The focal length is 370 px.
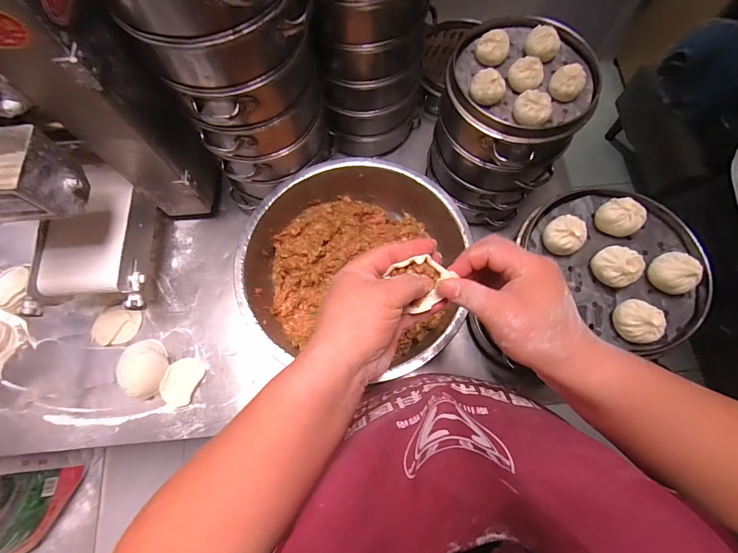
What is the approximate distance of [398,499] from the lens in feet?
0.714

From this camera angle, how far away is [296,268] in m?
0.594

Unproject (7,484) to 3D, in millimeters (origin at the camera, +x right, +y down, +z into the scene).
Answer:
(-1039, 599, 1051)

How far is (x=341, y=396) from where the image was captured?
0.266 meters

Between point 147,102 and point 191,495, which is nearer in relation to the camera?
point 191,495

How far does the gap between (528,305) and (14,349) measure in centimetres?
82.0

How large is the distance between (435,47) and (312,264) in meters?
0.531

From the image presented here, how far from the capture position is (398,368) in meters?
0.509

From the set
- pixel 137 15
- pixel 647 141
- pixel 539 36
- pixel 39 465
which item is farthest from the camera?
pixel 647 141

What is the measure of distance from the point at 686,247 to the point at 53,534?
6.180 feet

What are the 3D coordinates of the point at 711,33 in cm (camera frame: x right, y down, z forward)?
(114.0, -81.1, 121.8)

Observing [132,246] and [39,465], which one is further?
[39,465]

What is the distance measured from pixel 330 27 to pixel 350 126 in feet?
0.564

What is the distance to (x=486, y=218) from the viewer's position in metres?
0.651

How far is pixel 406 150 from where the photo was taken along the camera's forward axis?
75.5 centimetres

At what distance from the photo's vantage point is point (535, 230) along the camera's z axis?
41.7 cm

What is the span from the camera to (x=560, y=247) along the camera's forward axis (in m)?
0.388

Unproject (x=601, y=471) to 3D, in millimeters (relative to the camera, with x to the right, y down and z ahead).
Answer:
(156, 131, 245)

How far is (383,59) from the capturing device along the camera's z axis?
0.573 meters

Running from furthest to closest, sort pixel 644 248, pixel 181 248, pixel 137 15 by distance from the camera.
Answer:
pixel 181 248 > pixel 644 248 > pixel 137 15

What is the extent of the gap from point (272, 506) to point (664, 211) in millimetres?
485

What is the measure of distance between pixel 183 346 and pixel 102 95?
1.281 ft

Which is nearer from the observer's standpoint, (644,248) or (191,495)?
(191,495)
